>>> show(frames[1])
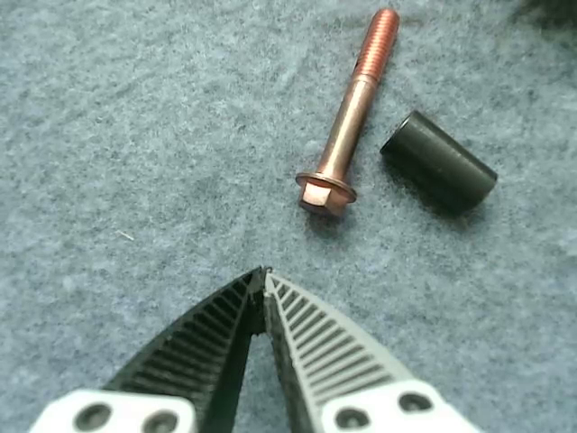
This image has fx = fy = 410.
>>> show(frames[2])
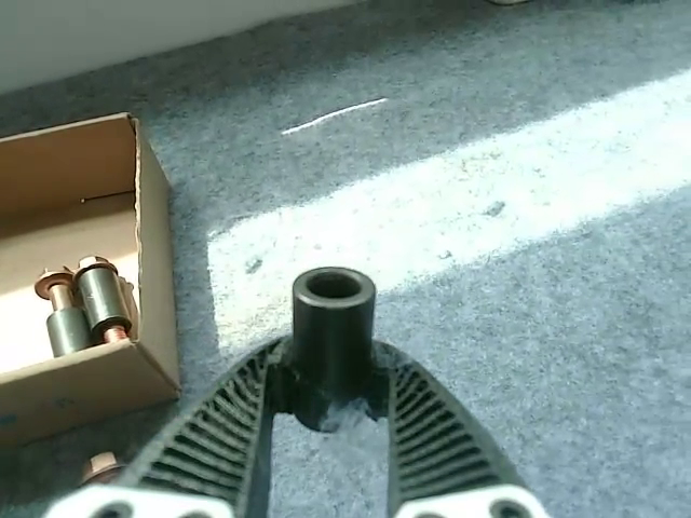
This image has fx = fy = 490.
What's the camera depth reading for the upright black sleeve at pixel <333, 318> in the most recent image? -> Its depth is about 10.2 centimetres.
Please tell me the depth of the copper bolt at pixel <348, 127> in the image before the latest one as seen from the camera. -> Its depth is about 13.4 centimetres.
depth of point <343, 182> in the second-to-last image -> It's about 12.8 centimetres away.
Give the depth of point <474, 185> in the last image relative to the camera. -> It's about 29.6 centimetres away.
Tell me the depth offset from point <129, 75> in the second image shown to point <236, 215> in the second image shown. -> Approximately -10.5 centimetres.
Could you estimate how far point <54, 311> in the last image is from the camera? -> About 24.2 centimetres.
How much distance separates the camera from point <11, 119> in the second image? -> Estimated at 37.2 centimetres.
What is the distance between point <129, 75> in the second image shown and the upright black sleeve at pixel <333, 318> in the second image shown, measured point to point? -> About 38.3 centimetres apart.
